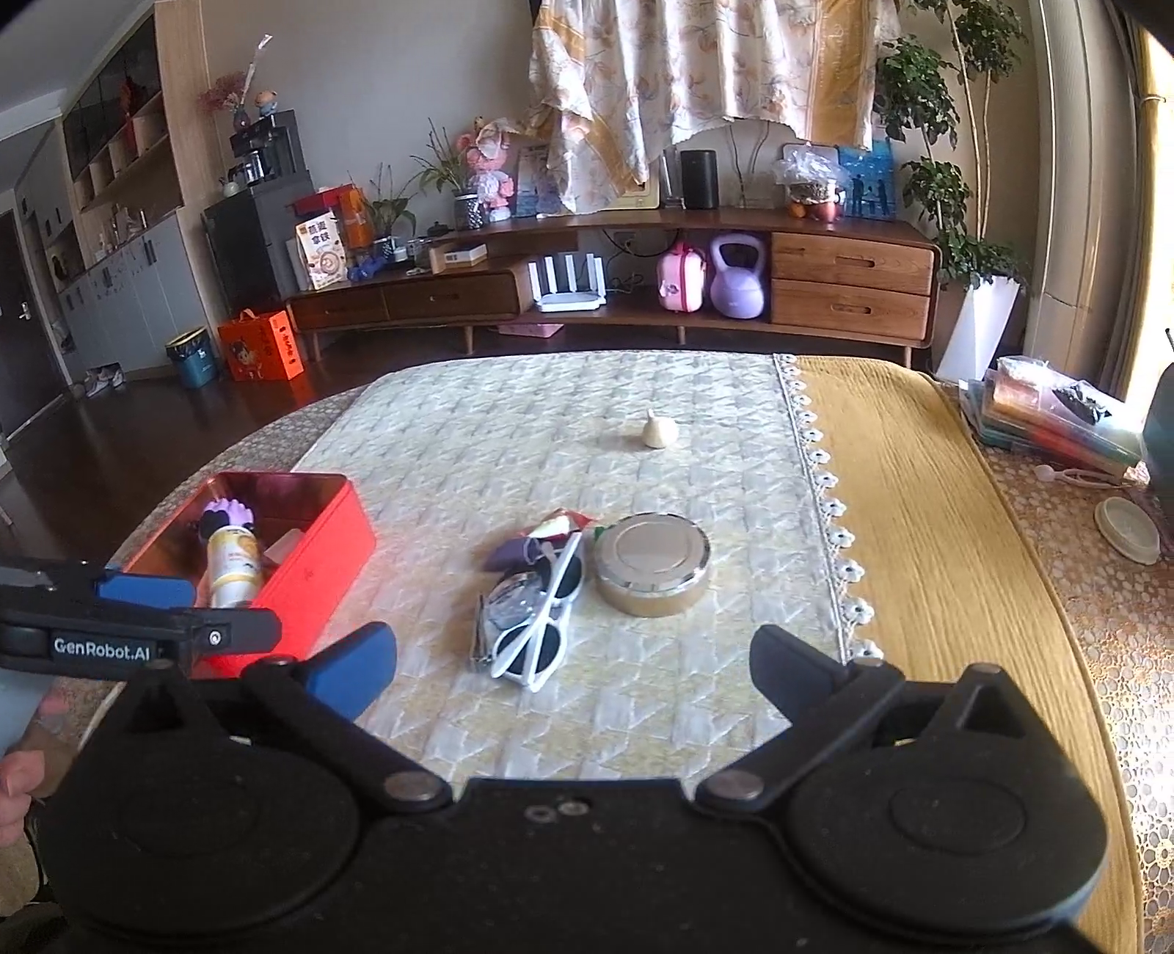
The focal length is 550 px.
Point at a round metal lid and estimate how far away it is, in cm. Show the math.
Pixel: (650, 555)
Endpoints: (594, 551), (709, 556)
Apparent span = √((709 - 594)² + (556 - 551)²) = 115 px
Actual span ≈ 7.4 cm
Depth = focal length · actual span / apparent span = 550 · 7.4 / 115 = 35.4 cm
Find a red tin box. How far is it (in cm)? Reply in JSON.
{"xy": [307, 588], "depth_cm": 33.9}
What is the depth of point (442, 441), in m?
0.544
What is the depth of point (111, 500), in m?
1.651
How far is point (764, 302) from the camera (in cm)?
154.0
